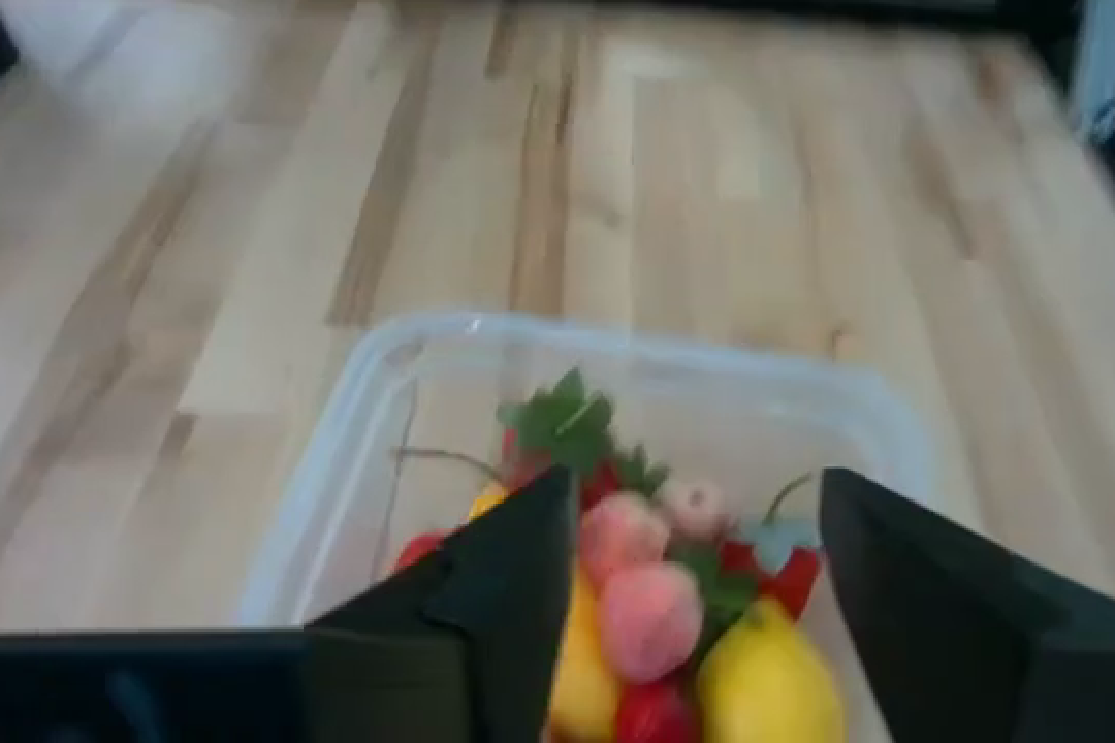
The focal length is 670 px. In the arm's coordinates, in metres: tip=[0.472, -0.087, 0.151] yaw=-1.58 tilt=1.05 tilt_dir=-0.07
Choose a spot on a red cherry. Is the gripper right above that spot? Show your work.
Red cherry: at (655, 715)
Where the gripper would land: (643, 662)
Error right in the image ≈ 0.003 m
Error up in the image ≈ -0.014 m
Image right, in the arm's axes = (cos(yaw), sin(yaw)) = (cos(-1.58), sin(-1.58)) = (-0.009, -1.000)
Image up, in the arm's axes = (-sin(yaw), cos(yaw)) = (1.000, -0.009)
Move = error right × image right + error up × image up = 0.003 × (-0.009, -1.000) + (-0.014) × (1.000, -0.009) = (-0.014, -0.003) m
New position = tip + move = (0.472, -0.087) + (-0.014, -0.003) = (0.458, -0.090) m
Distance to move = √((-0.014)² + (-0.003)²) = 0.014 m
Lined up (within 0.02 m)? 0.014 < 0.02, so yes
